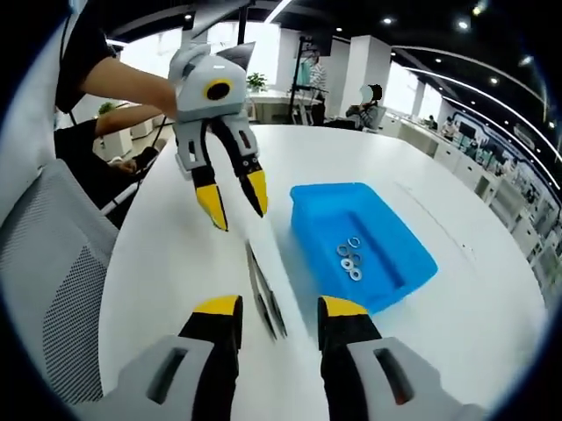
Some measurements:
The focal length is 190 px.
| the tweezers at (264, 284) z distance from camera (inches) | 7.0 |
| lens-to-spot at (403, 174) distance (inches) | 17.6 |
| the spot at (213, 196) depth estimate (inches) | 6.7 |
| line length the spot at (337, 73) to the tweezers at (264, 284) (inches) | 195.5 |
